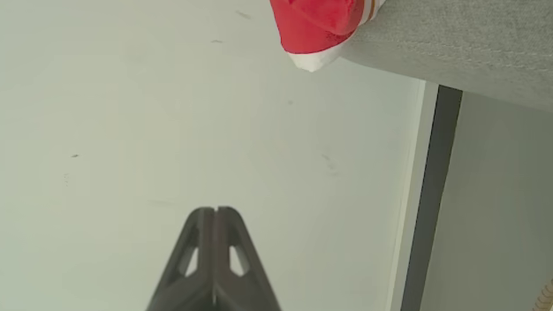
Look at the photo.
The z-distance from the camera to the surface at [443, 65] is 26 centimetres.
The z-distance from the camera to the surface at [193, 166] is 64 centimetres.
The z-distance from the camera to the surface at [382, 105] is 68 centimetres.
